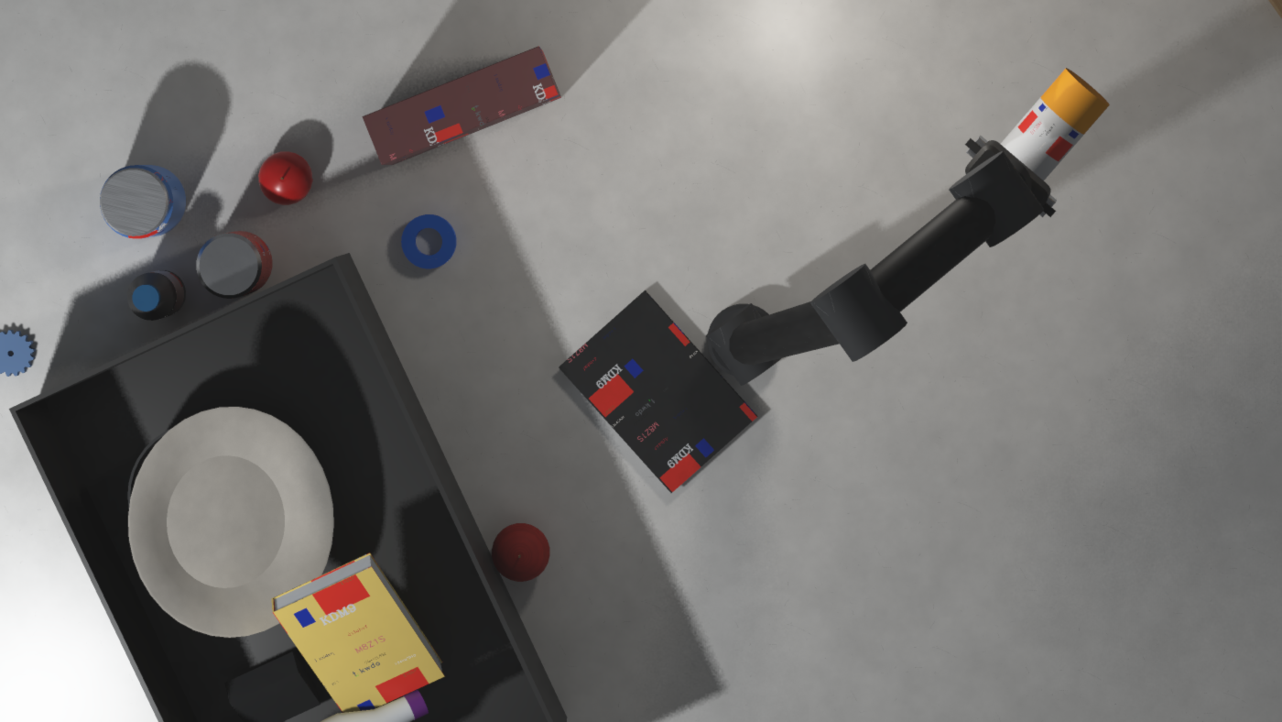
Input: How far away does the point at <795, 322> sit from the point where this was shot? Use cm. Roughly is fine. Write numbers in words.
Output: Three hundred eight centimetres
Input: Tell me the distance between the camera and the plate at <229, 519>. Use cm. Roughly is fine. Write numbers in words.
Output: Three hundred forty-three centimetres
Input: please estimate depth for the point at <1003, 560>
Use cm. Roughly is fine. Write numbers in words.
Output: Three hundred fifty-eight centimetres
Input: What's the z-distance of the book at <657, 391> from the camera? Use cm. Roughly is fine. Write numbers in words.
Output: Three hundred fifty-five centimetres
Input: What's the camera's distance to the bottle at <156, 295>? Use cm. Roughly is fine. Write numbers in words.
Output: Three hundred forty-three centimetres
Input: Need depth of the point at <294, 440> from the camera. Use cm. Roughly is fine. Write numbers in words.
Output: Three hundred forty-seven centimetres
